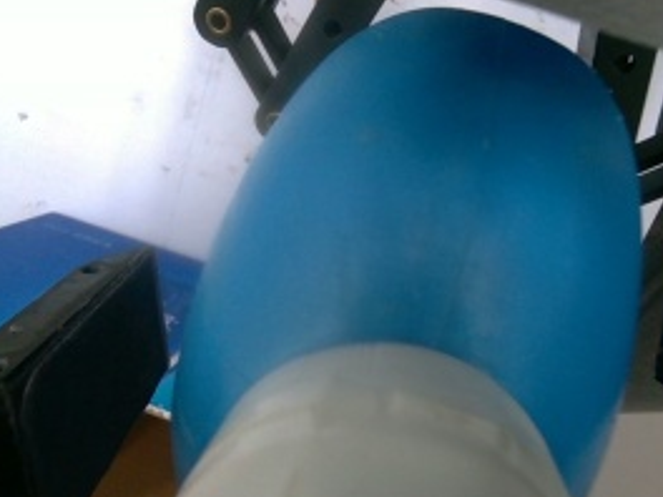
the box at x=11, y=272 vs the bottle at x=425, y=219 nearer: The bottle.
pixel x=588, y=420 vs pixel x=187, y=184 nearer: Pixel x=588, y=420.
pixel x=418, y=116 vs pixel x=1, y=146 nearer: Pixel x=418, y=116.
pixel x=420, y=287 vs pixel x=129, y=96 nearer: Pixel x=420, y=287.
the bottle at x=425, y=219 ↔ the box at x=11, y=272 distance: 281 mm.
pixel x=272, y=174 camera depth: 83 mm.
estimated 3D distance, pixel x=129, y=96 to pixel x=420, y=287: 341 mm.
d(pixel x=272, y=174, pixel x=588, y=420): 57 mm.
